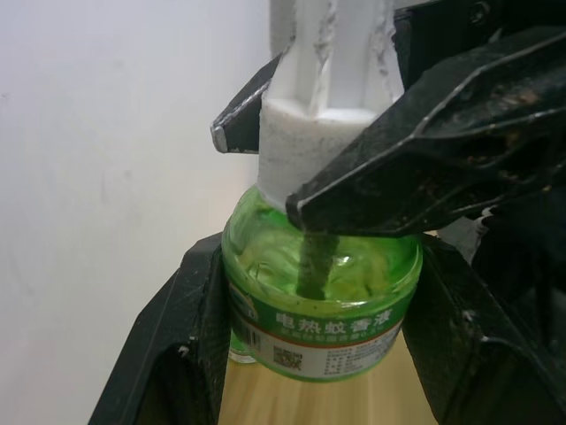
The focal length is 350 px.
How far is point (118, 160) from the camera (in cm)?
25.4
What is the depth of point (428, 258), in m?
0.072
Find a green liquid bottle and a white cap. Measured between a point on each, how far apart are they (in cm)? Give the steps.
Green liquid bottle: pixel (331, 338), depth ≈ 6.4 cm
White cap: pixel (337, 79), depth ≈ 5.5 cm
Offset across the image ≈ 4.5 cm
Depth offset = 6.4 - 5.5 = 0.9 cm
Total distance = sqrt(offset across the image^2 + depth offset^2) = sqrt(4.5^2 + 0.9^2) = 4.6 cm
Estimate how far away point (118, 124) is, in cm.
25.1
